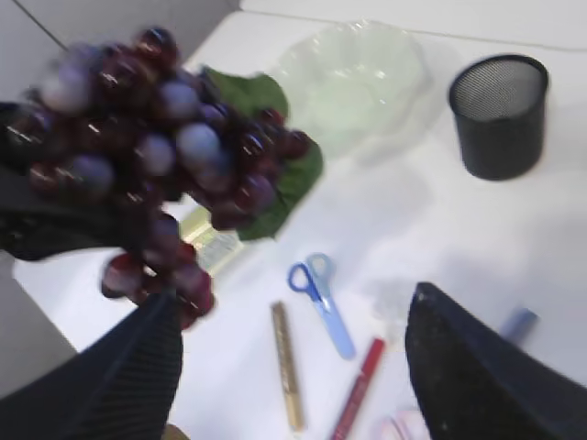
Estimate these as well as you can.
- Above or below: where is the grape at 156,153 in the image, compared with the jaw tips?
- In the image, the grape at 156,153 is above the jaw tips.
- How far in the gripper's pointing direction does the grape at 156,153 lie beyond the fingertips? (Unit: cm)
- About 9.8 cm.
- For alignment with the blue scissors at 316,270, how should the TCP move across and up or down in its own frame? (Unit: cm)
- It's 3.4 cm to the right and 20.5 cm down in the gripper's frame.
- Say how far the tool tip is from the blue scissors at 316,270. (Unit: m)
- Roughly 0.387 m.
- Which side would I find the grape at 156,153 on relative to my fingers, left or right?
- I'd say left.
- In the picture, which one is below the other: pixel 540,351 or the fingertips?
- Pixel 540,351 appears below the fingertips in the picture.
